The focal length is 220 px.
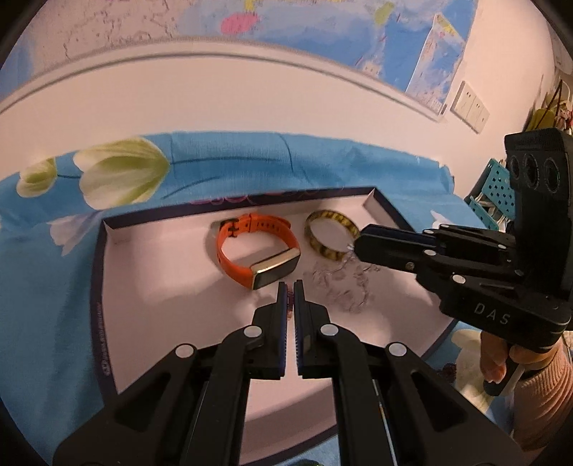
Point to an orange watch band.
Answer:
(258, 251)

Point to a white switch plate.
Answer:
(465, 109)

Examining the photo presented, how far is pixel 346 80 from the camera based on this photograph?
238 millimetres

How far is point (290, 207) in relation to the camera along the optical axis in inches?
8.57

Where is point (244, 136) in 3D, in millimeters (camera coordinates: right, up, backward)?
(-52, 113, -243)

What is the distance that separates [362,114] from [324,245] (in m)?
0.23

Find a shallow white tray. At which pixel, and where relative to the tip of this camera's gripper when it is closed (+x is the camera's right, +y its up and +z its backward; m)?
(107, 287), offset (-0.129, -0.006, 0.016)

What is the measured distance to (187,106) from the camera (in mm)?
196

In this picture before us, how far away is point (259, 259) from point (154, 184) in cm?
16.0

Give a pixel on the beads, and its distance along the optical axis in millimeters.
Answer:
(339, 284), 180 millimeters

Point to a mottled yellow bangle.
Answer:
(331, 234)

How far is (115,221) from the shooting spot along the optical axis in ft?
0.45

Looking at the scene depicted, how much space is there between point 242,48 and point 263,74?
4.2cm

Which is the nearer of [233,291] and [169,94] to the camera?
[233,291]

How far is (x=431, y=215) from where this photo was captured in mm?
322

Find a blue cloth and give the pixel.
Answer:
[43,305]

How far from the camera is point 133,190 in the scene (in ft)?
0.69

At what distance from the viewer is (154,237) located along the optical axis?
16.0 cm

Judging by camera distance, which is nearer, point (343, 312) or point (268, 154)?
point (343, 312)

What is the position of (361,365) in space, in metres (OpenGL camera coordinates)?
(0.023, -0.042, -0.057)

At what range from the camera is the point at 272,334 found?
0.08 meters
